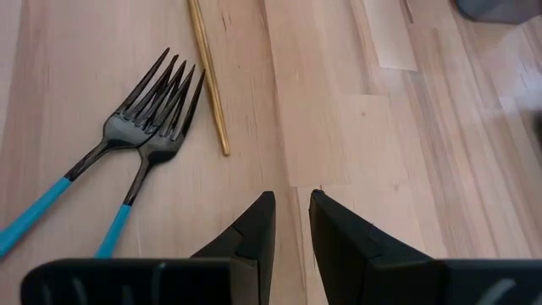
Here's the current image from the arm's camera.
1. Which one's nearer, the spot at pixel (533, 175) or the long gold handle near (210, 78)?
It looks like the long gold handle near (210, 78) is nearer.
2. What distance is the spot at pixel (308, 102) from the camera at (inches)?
That's 7.3 in.
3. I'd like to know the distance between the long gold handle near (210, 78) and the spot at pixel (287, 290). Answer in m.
Estimated: 0.127 m.
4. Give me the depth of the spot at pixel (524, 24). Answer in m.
About 0.318 m.
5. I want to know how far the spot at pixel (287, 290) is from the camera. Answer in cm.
14.5 cm from the camera.
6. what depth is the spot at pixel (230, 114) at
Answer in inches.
It's 6.5 in away.
